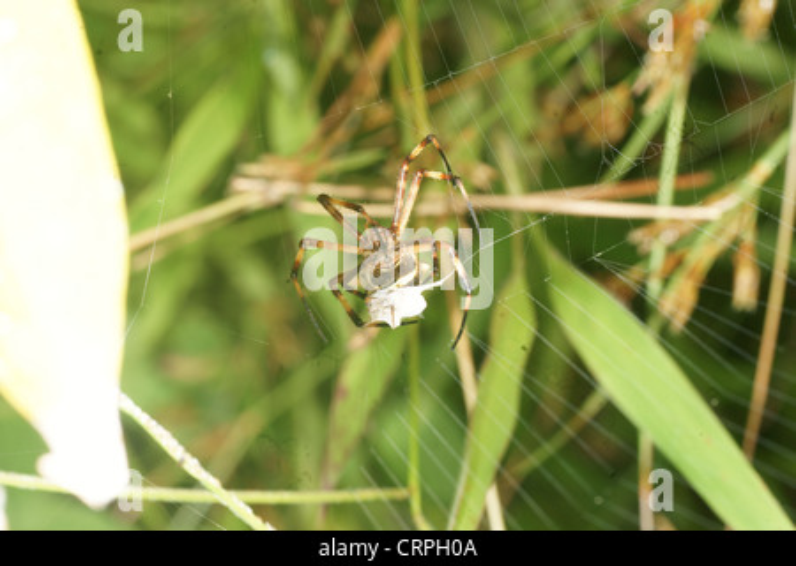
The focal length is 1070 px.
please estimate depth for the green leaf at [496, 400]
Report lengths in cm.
approximately 23.2 cm
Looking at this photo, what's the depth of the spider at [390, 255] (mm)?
approximately 219 mm
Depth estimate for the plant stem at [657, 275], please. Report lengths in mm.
approximately 231 mm
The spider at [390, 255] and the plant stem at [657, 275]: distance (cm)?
approximately 5.9 cm
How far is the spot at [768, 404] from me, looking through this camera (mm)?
approximately 243 mm
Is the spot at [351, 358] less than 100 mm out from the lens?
no
